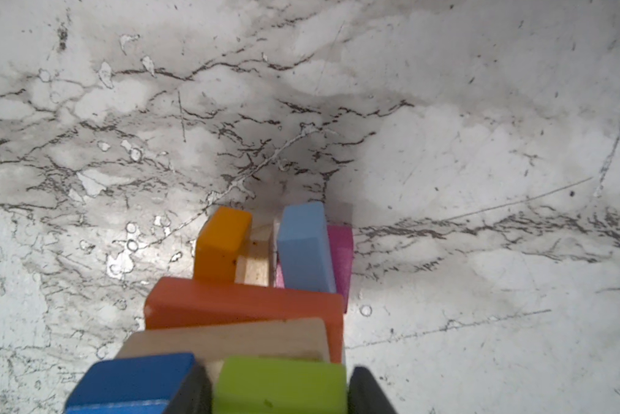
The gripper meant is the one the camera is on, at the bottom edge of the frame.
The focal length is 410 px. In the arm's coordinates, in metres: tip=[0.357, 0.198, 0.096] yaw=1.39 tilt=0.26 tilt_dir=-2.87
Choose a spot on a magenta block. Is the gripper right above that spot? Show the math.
Magenta block: pixel (340, 234)
Going straight down, the gripper lands at: (276, 393)
Error right in the picture: about 0.016 m
Error up in the picture: about 0.005 m
Picture right, in the arm's axes = (cos(yaw), sin(yaw)) = (cos(1.39), sin(1.39)) = (0.180, 0.984)
Picture up, in the arm's axes = (-sin(yaw), cos(yaw)) = (-0.984, 0.180)
Move = error right * picture right + error up * picture up = 0.016 * (0.180, 0.984) + 0.005 * (-0.984, 0.180) = (-0.002, 0.017) m
Goal = tip + move = (0.357, 0.198) + (-0.002, 0.017) = (0.355, 0.215) m
Distance to move = sqrt((-0.002)^2 + 0.017^2) = 0.017 m
Lined up (within 0.02 m)? 0.017 < 0.02, so yes
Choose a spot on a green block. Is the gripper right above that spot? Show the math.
Green block: pixel (279, 403)
Going straight down, the gripper lands at: (276, 393)
Error right in the picture: about 0.000 m
Error up in the picture: about 0.003 m
Picture right, in the arm's axes = (cos(yaw), sin(yaw)) = (cos(1.39), sin(1.39)) = (0.180, 0.984)
Picture up, in the arm's axes = (-sin(yaw), cos(yaw)) = (-0.984, 0.180)
Move = error right * picture right + error up * picture up = 0.000 * (0.180, 0.984) + 0.003 * (-0.984, 0.180) = (-0.003, 0.001) m
Goal = tip + move = (0.357, 0.198) + (-0.003, 0.001) = (0.354, 0.199) m
Distance to move = sqrt((-0.003)^2 + 0.001^2) = 0.003 m
Lined up (within 0.02 m)? 0.003 < 0.02, so yes
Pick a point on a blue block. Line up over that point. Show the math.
Blue block: pixel (304, 244)
Going straight down, the gripper lands at: (276, 393)
Error right in the picture: about 0.004 m
Error up in the picture: about 0.017 m
Picture right, in the arm's axes = (cos(yaw), sin(yaw)) = (cos(1.39), sin(1.39)) = (0.180, 0.984)
Picture up, in the arm's axes = (-sin(yaw), cos(yaw)) = (-0.984, 0.180)
Move = error right * picture right + error up * picture up = 0.004 * (0.180, 0.984) + 0.017 * (-0.984, 0.180) = (-0.016, 0.007) m
Goal = tip + move = (0.357, 0.198) + (-0.016, 0.007) = (0.341, 0.205) m
Distance to move = sqrt((-0.016)^2 + 0.007^2) = 0.017 m
Lined up before moving (within 0.02 m)? 0.017 < 0.02, so yes
